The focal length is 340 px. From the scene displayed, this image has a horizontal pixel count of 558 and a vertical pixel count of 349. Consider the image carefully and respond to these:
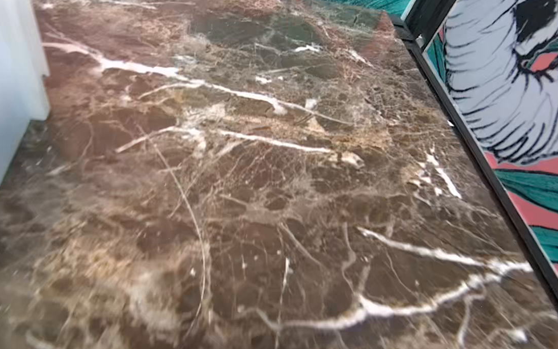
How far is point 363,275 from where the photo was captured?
0.197 meters

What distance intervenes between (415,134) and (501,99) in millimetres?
145

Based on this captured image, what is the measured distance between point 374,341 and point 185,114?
174mm

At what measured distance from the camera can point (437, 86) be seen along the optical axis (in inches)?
15.60

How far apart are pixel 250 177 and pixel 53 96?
0.138 metres

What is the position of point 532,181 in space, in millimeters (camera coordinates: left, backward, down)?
(-223, -340, 9)

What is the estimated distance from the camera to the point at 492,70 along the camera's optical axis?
39.5 centimetres

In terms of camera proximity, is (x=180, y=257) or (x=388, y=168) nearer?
(x=180, y=257)

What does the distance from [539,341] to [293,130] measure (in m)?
0.187

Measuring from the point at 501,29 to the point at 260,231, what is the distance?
34.3 cm

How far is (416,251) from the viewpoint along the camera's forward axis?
0.719 ft

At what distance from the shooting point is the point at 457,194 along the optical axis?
263mm

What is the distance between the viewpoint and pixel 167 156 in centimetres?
20.9

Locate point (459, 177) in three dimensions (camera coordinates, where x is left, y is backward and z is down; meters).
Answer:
(-0.131, -0.276, 0.004)

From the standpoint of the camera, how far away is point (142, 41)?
27.1 centimetres

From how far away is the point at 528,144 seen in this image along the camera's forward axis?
13.71 inches

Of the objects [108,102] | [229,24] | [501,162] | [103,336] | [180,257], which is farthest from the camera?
[501,162]

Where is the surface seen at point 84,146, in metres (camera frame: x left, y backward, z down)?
(0.117, -0.195, -0.015)

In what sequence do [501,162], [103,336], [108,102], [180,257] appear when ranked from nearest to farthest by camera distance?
1. [103,336]
2. [180,257]
3. [108,102]
4. [501,162]

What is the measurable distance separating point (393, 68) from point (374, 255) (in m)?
0.202

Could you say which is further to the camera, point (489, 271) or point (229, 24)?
point (229, 24)

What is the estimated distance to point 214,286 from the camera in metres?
0.167

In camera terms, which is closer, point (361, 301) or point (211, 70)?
point (361, 301)
